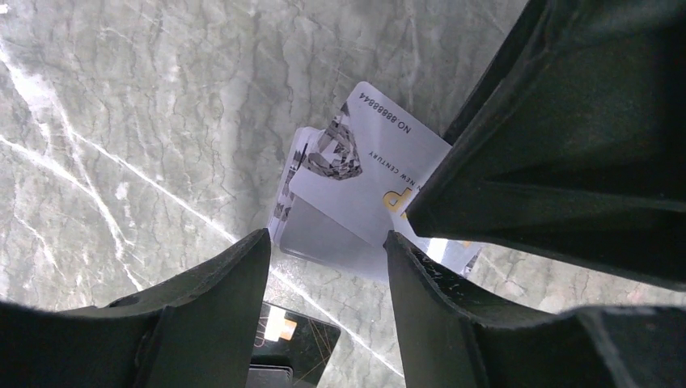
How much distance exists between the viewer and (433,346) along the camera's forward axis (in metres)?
0.076

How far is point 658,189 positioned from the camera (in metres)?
0.071

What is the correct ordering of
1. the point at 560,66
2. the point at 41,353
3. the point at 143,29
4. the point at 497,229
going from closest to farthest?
the point at 41,353 → the point at 560,66 → the point at 497,229 → the point at 143,29

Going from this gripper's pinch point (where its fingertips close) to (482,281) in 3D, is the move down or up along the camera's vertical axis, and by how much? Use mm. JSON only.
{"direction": "down", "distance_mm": 25}

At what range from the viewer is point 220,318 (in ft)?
0.293

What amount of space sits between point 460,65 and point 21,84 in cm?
18.7

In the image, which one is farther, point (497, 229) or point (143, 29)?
point (143, 29)

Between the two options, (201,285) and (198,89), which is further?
(198,89)

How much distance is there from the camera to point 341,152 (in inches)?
5.63

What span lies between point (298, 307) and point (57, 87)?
0.476 feet

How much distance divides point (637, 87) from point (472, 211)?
5.1 cm

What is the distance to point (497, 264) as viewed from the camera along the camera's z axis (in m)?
0.172

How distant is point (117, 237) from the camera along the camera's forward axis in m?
0.163

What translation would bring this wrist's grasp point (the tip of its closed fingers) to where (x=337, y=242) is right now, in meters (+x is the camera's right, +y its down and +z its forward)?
(0.004, 0.003, 0.002)

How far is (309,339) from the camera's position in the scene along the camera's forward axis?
178mm

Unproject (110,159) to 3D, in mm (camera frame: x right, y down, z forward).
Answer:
(-104, -16, 155)

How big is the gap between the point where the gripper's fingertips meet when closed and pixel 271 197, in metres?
0.033

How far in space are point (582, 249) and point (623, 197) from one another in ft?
0.075

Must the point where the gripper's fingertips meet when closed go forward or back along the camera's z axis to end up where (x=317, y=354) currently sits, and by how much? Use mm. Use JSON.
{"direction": "forward", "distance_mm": 31}

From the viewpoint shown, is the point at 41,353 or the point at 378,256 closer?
the point at 41,353

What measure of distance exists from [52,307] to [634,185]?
0.235m

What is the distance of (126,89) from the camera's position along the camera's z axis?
14.8cm

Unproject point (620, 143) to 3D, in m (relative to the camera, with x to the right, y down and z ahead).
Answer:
(0.062, -0.012, 0.077)

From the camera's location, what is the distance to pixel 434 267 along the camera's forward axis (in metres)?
0.101

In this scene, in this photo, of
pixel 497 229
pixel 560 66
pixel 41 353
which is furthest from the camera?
pixel 497 229

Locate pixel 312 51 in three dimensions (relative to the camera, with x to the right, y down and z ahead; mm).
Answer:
(-12, -61, 147)

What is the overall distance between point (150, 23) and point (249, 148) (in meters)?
0.064
